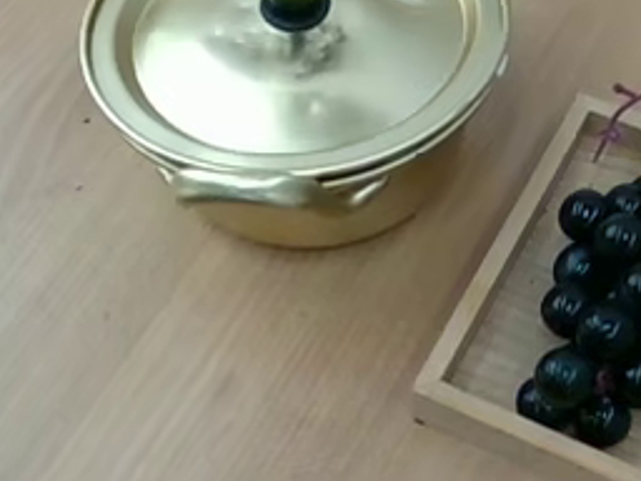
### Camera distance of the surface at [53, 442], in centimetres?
38.5 centimetres, roughly.

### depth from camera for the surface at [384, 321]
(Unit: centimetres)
Roughly 39.6 centimetres.

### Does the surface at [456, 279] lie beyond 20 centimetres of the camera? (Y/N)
Y

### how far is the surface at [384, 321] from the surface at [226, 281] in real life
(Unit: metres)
About 0.070 metres apart.

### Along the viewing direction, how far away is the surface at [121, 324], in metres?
Maybe 0.412 metres.

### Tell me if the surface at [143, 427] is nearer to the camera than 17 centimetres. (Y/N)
N

